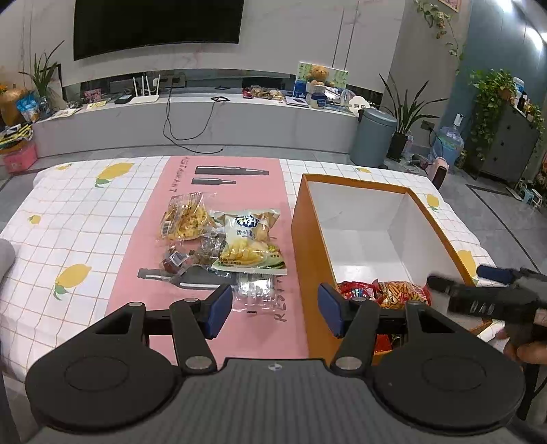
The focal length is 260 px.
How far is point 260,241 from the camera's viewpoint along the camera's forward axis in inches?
14.72

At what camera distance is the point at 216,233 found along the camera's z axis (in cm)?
41.1

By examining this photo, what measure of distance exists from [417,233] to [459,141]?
7.105ft

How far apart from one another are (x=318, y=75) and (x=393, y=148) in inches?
32.57

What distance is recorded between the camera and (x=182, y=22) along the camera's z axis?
1.126 meters

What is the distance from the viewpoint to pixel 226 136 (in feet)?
5.184

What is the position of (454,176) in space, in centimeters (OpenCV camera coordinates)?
(169.8, -49.8, 196.5)

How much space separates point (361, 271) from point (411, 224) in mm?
131

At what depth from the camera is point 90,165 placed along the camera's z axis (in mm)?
552

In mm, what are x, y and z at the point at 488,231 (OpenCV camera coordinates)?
(1553, 16, 1383)

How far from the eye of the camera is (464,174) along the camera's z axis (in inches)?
83.18

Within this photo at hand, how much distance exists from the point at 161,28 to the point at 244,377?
5.984ft

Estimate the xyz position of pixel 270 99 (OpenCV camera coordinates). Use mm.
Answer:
(-30, -880, 1583)

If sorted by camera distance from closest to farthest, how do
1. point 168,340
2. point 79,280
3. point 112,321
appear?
point 112,321 < point 168,340 < point 79,280

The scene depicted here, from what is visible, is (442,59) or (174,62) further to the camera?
(442,59)

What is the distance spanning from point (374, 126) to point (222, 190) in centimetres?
133.4

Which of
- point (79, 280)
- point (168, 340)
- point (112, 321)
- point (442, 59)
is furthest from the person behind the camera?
point (442, 59)

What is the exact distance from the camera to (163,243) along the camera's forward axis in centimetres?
40.1

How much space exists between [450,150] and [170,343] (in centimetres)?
253.5

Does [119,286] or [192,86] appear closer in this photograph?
[119,286]

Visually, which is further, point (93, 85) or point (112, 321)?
point (93, 85)

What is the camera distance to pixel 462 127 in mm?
1942

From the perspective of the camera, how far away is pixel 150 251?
38.4cm
